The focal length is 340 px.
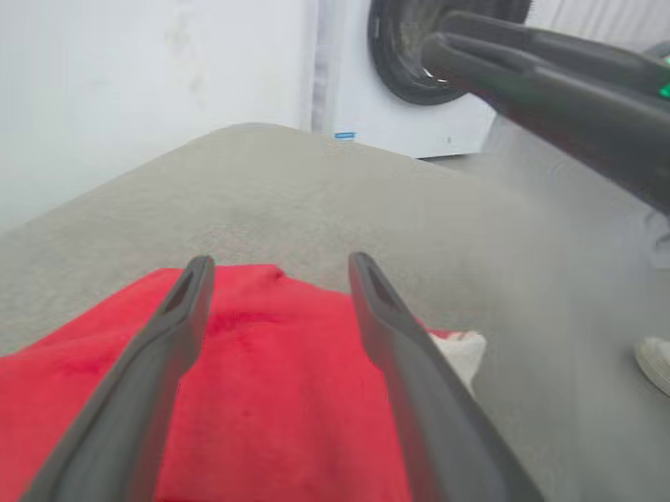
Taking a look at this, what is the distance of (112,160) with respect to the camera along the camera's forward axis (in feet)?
1.739

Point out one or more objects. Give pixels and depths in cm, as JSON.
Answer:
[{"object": "red garment", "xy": [271, 390], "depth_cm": 19.1}]

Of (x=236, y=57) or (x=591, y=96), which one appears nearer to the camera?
(x=591, y=96)

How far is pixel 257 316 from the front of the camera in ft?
0.733

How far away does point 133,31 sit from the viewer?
478mm

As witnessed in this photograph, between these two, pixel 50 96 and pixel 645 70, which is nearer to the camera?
pixel 645 70

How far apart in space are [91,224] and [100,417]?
0.285 m

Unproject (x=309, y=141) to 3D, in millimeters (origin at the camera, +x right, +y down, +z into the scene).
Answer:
(-35, -151, 464)

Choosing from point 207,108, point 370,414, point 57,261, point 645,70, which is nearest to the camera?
point 645,70

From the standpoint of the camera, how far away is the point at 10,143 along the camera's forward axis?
392mm

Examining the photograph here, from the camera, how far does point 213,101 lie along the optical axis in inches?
26.58

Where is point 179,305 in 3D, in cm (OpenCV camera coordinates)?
(-3.7, 1.3, 7.9)

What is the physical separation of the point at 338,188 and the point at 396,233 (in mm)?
86

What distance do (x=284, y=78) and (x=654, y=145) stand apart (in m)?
0.880

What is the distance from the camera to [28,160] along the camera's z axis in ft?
1.375

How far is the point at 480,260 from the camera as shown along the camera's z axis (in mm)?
327

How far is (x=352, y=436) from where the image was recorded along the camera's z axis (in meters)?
0.181

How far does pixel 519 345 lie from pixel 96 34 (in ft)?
2.078
